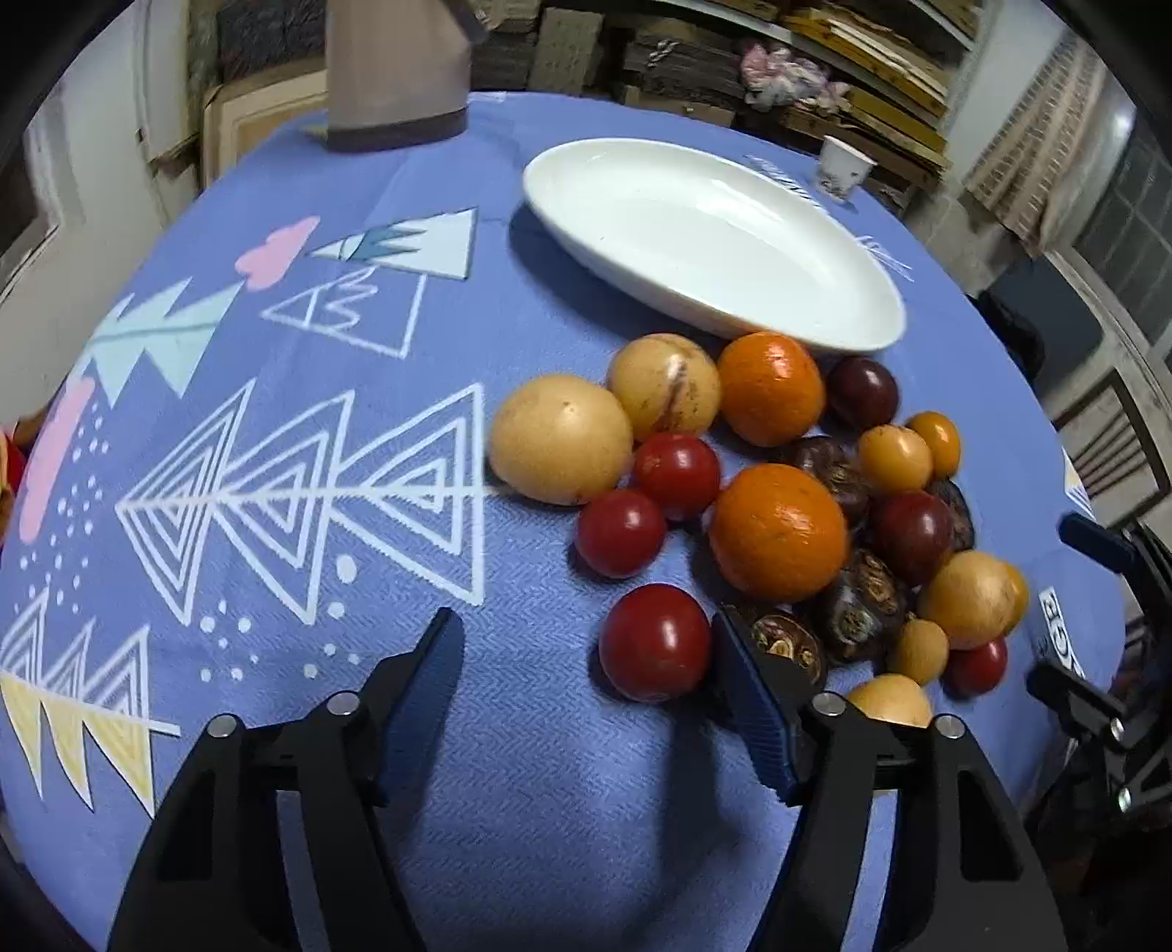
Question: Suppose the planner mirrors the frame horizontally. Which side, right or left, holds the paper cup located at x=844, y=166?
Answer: Left.

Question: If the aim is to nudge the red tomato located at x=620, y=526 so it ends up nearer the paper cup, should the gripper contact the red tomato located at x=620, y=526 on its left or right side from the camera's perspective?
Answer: Left.

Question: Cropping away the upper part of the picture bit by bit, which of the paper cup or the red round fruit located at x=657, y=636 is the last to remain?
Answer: The red round fruit.

